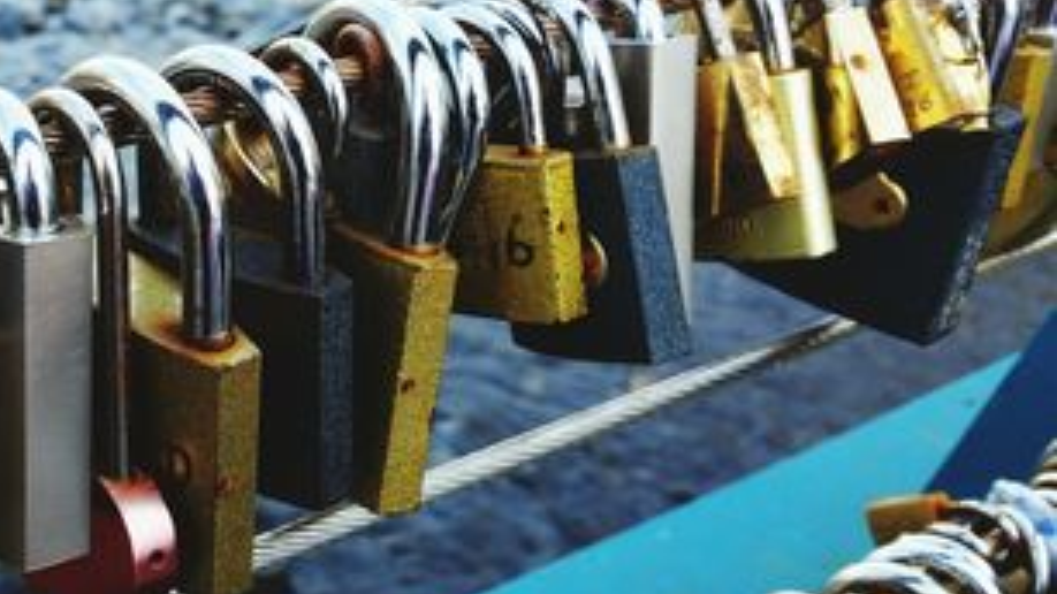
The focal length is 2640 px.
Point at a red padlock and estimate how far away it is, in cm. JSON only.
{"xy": [122, 488], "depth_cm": 37.0}
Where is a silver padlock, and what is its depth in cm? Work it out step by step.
Position in the image: (15, 350)
Opposite edges: (5, 91), (25, 568)
Span in the image = sqrt((25 - 5)^2 + (568 - 91)^2) = 477 px
Physical span: about 6.4 cm
Distance from the camera = focal length * physical span / span in the image = 2640 * 6.4 / 477 = 35.4 cm
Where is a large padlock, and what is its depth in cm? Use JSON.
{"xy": [188, 340], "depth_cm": 36.6}
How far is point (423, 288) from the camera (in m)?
0.38
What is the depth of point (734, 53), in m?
0.42
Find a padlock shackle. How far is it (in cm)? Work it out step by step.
Position in the image: (108, 260)
Opposite edges: (77, 94), (126, 474)
Span in the image = sqrt((126 - 77)^2 + (474 - 94)^2) = 383 px
Physical span: about 5.2 cm
Distance from the camera = focal length * physical span / span in the image = 2640 * 5.2 / 383 = 35.8 cm
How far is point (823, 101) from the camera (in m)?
0.45
